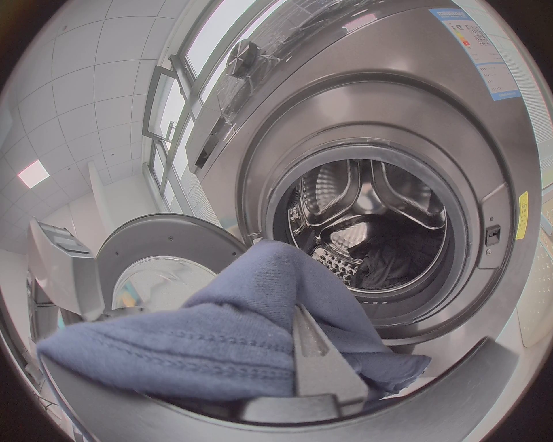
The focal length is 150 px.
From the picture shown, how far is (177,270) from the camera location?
0.251m

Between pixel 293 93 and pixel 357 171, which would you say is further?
pixel 357 171

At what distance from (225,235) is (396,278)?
0.411 metres

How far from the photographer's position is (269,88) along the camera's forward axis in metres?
0.147

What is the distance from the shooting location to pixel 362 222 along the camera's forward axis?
430mm

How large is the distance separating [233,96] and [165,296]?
36.7 cm

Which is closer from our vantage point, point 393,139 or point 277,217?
point 393,139

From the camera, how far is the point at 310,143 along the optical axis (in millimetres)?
166

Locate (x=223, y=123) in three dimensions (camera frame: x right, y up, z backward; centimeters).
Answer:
(-9.0, 16.2, -21.4)

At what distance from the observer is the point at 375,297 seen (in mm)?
258

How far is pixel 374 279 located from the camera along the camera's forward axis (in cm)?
31.7

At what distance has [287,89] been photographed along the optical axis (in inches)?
5.48

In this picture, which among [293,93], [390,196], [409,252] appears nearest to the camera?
[293,93]

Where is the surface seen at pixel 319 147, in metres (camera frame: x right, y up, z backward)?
(0.049, 0.086, -0.160)

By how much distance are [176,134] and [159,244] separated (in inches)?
81.88

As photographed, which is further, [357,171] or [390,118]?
[357,171]

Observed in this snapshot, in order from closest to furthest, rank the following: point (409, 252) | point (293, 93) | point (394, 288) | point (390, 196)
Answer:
point (293, 93) < point (394, 288) < point (409, 252) < point (390, 196)

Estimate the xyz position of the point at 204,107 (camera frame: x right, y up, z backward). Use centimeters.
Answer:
(-14.6, 22.6, -23.6)

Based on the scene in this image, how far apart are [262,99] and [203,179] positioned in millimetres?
248

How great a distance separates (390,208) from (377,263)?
0.518 ft

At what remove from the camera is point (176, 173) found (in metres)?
2.197

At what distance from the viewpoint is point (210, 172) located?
30.6 centimetres

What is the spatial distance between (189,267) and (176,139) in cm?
215.5
